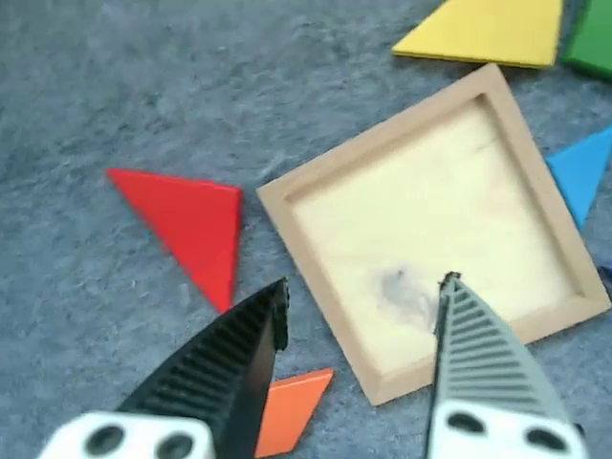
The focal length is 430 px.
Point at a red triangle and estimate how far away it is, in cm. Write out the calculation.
Location: (192, 214)
Endpoints: (164, 242), (233, 186)
Size in pixels = √((233 − 164)² + (242 − 186)²) = 89 px
Physical size ≈ 4.5 cm
Distance from the camera = focal length × physical size ÷ size in pixels = 430 × 4.5 ÷ 89 = 21.7 cm
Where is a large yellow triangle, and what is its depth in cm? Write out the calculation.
Location: (511, 32)
Endpoints: (409, 33), (558, 33)
Size in pixels = 558 − 409 = 149 px
Physical size ≈ 6.2 cm
Distance from the camera = focal length × physical size ÷ size in pixels = 430 × 6.2 ÷ 149 = 17.9 cm
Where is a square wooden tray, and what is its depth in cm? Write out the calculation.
Location: (445, 188)
Endpoints: (316, 302), (553, 184)
Size in pixels = √((553 − 316)² + (302 − 184)²) = 265 px
Physical size ≈ 12.1 cm
Distance from the camera = focal length × physical size ÷ size in pixels = 430 × 12.1 ÷ 265 = 19.6 cm
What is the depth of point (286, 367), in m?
0.225
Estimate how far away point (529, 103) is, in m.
0.195
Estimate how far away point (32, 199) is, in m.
0.226
